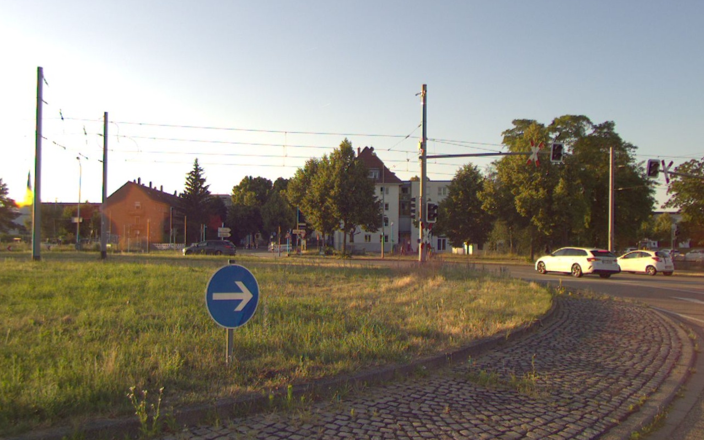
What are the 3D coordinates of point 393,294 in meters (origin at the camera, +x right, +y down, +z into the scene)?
(0.85, 1.50, 11.53)

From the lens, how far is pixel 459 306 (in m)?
9.90

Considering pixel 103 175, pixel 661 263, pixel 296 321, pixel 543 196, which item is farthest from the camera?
pixel 543 196

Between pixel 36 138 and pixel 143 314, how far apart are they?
19953mm

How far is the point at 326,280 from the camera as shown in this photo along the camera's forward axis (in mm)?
14682

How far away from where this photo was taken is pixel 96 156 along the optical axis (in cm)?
3091

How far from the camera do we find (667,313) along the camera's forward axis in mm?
11997

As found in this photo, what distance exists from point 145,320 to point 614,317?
827 centimetres

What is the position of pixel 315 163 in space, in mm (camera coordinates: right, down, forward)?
(-4911, -7027, 70495)

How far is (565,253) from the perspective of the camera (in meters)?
28.7

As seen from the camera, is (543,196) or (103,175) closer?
(103,175)

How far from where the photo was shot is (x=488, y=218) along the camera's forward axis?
203ft

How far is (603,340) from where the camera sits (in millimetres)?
7859

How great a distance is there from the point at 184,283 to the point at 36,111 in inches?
674

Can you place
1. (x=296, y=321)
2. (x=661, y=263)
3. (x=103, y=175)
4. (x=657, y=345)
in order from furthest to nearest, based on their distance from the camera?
(x=661, y=263) > (x=103, y=175) > (x=657, y=345) > (x=296, y=321)

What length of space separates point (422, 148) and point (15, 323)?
879 inches

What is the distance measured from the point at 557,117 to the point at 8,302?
172ft

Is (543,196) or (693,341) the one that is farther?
(543,196)

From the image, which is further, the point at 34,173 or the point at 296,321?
the point at 34,173

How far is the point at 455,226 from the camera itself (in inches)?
2384

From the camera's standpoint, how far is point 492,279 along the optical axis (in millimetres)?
16292

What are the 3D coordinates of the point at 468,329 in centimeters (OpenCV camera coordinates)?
(157, 143, 758)

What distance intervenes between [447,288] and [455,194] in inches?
1902
